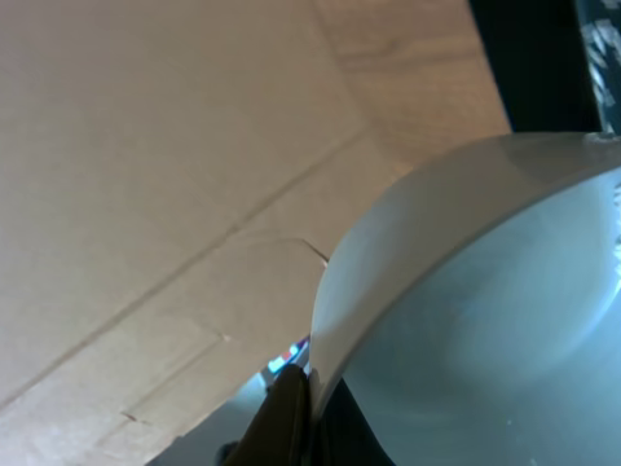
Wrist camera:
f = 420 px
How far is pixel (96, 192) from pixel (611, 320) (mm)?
327 mm

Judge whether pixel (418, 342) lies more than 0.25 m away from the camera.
nope

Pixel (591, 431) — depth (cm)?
12.6 cm

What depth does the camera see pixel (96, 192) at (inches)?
12.7 in

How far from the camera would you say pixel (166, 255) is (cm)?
36.0 cm

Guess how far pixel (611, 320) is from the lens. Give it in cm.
13.0 cm

